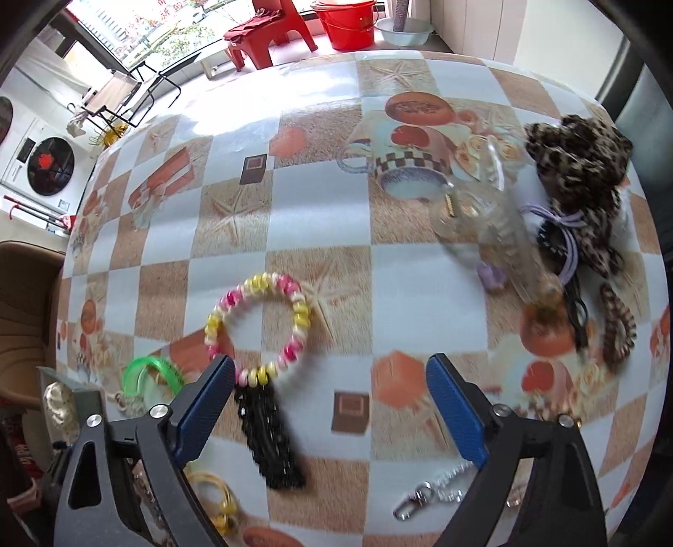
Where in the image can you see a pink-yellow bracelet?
(258, 328)

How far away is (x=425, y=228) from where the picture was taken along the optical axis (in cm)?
14.3

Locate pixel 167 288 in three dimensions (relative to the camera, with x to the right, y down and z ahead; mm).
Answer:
(-127, 1, 175)

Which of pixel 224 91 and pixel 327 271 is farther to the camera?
pixel 224 91

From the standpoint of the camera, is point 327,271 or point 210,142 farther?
point 210,142

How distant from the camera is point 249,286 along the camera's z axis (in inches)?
6.06

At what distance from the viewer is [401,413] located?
4.93 inches

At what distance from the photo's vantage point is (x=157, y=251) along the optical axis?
18.4 cm

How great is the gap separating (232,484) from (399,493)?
0.370 ft

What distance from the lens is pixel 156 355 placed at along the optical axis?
0.166 meters

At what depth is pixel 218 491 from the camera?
13.4cm

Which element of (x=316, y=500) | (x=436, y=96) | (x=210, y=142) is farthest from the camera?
(x=210, y=142)

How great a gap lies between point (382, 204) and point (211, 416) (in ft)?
0.470

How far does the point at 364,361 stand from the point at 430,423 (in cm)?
5.3

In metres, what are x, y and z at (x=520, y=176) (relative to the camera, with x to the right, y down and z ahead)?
(0.132, -0.077, 0.131)

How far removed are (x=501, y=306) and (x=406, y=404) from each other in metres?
0.077

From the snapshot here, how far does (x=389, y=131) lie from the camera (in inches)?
6.09

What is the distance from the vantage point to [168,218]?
0.617ft
